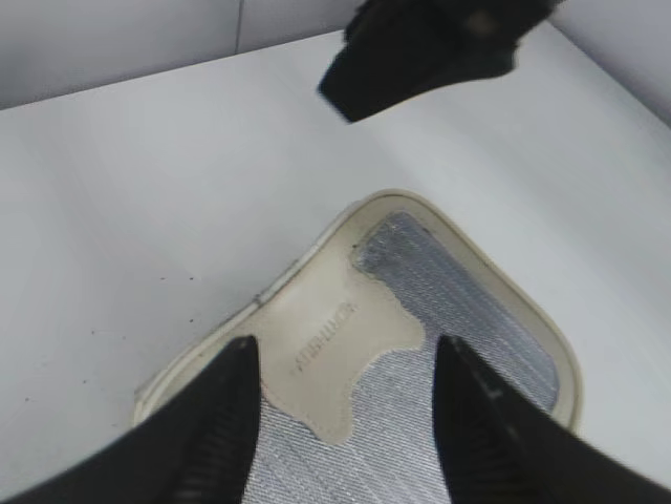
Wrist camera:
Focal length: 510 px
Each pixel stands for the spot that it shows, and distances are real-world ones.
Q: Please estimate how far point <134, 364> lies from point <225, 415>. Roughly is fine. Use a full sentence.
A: The straight-line distance between point <134, 364> and point <225, 415> is 0.25 meters.
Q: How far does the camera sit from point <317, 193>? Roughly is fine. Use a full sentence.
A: The distance from the camera to point <317, 193> is 0.42 meters.
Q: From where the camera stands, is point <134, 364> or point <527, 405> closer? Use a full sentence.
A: Checking point <134, 364> against point <527, 405>, the one with less depth is point <527, 405>.
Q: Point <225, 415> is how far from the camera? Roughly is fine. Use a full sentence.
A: Point <225, 415> sits 0.09 meters from the camera.
